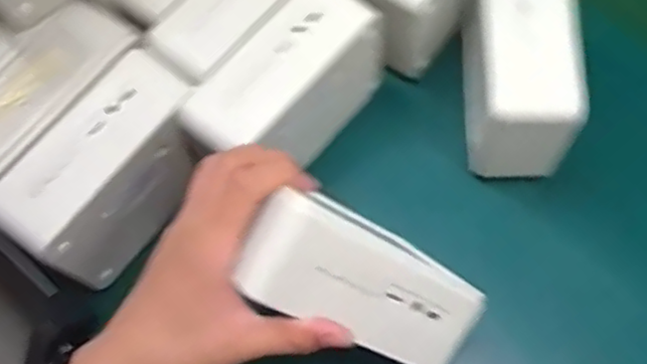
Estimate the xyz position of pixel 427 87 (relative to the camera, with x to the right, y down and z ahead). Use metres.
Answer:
(0.080, -0.073, 0.520)

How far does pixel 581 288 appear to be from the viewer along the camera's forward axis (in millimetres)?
528

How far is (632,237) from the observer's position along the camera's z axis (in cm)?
51.6

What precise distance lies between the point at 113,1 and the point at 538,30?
0.280 metres

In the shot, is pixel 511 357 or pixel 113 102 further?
pixel 511 357

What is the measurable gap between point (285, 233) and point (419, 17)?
20.4cm

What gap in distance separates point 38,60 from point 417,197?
29.3 centimetres

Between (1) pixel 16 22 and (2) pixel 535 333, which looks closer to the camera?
(1) pixel 16 22

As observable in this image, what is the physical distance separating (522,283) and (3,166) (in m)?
0.385

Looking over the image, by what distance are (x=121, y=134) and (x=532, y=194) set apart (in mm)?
316

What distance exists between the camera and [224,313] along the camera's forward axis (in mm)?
338

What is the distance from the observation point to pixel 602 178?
52.2 cm

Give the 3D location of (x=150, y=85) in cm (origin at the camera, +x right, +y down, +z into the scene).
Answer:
(-10.9, -6.1, 43.3)

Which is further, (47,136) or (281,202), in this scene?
(47,136)

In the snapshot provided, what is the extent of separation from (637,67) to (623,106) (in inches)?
1.20

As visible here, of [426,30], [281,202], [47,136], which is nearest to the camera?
[281,202]

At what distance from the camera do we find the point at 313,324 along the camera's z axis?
33.4 centimetres

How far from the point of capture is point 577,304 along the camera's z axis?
52.8 cm

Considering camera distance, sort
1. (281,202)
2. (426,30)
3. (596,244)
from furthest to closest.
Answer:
1. (596,244)
2. (426,30)
3. (281,202)

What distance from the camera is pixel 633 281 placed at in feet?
1.685

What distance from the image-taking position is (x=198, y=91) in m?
0.429

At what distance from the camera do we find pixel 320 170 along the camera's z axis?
537 mm

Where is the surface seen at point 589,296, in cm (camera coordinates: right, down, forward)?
(20.8, 9.0, 52.5)
